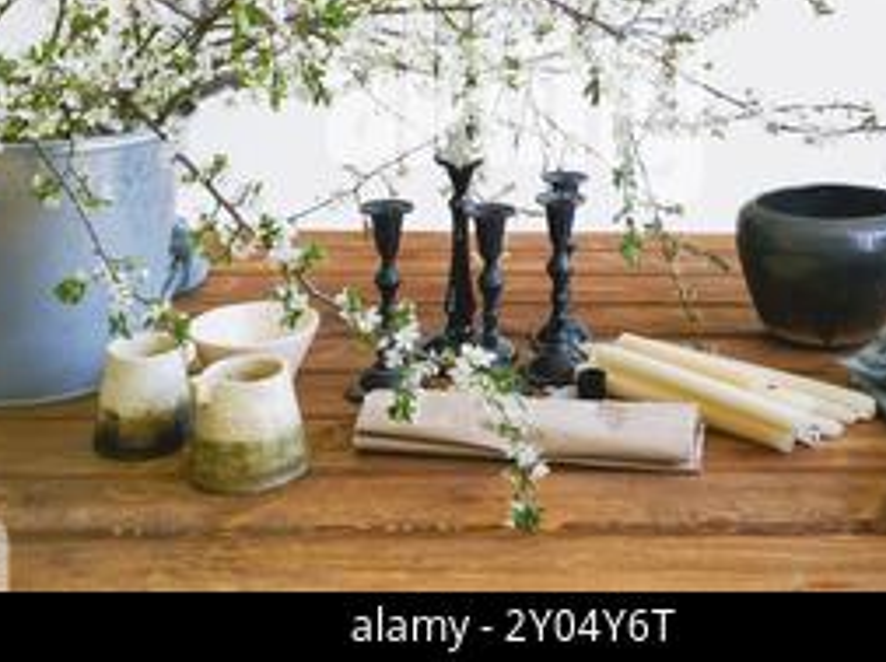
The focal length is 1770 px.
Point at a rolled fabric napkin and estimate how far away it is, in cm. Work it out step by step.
Location: (551, 432)
Edges: (358, 425), (705, 439)
Size in pixels = √((705 - 358)² + (439 - 425)²) = 347 px
Real size ≈ 28.4 cm
Depth = focal length · real size / size in pixels = 1770 · 28.4 / 347 = 144.9 cm
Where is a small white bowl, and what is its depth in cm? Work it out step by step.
Location: (253, 334)
Edges: (190, 334), (316, 334)
Size in pixels = 316 - 190 = 126 px
Real size ≈ 11.5 cm
Depth = focal length · real size / size in pixels = 1770 · 11.5 / 126 = 161.5 cm
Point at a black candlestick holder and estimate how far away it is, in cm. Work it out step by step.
Location: (386, 285)
Edges: (365, 397), (390, 201)
Size in pixels = √((390 - 365)² + (397 - 201)²) = 198 px
Real size ≈ 17.8 cm
Depth = focal length · real size / size in pixels = 1770 · 17.8 / 198 = 159.1 cm
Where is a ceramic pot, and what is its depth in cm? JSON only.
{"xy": [26, 264], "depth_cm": 149.5}
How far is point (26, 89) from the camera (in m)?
1.42
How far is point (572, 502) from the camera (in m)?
1.38
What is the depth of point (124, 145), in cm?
150.2
